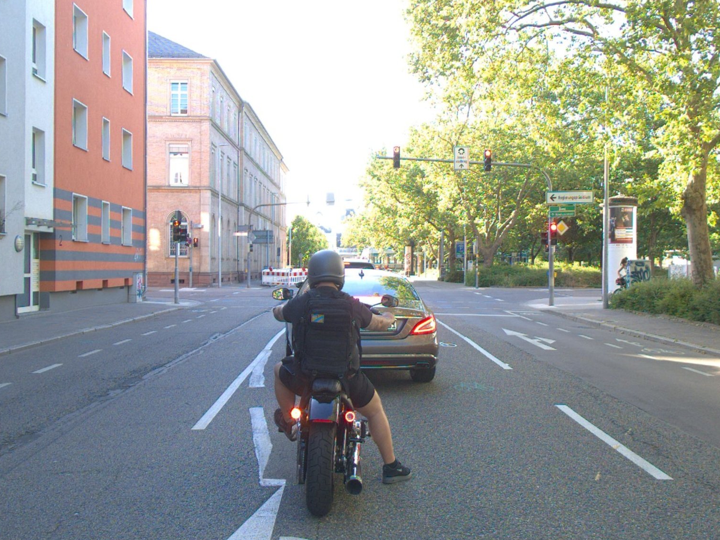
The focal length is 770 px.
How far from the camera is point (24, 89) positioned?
19756 millimetres

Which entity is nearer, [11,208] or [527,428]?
[527,428]

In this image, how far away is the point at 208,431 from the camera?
7210 mm

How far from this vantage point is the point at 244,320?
21.7 metres

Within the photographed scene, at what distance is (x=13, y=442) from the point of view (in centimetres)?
687

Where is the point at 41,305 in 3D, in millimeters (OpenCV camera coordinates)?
(-9055, 948, 21914)

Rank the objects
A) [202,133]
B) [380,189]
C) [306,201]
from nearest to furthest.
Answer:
[202,133] → [306,201] → [380,189]

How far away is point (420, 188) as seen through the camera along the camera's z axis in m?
69.6

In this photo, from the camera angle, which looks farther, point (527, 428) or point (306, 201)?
point (306, 201)

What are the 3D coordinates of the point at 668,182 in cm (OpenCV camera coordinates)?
(884, -239, 2188)

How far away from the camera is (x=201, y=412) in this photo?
8087 millimetres

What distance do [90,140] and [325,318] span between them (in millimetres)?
22041

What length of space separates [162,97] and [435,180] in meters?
22.4

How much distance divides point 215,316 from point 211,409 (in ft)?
50.9

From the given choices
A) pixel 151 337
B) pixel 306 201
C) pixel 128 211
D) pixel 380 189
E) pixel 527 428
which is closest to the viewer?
pixel 527 428

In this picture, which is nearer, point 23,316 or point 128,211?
point 23,316

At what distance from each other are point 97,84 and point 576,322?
1688 centimetres

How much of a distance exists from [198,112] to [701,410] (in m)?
43.5

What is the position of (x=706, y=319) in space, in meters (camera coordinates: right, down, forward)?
(8.89, 1.21, 19.62)

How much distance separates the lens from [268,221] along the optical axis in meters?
78.1

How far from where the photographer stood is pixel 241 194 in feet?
199

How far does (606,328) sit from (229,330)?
10083 millimetres

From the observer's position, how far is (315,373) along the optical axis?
489 centimetres
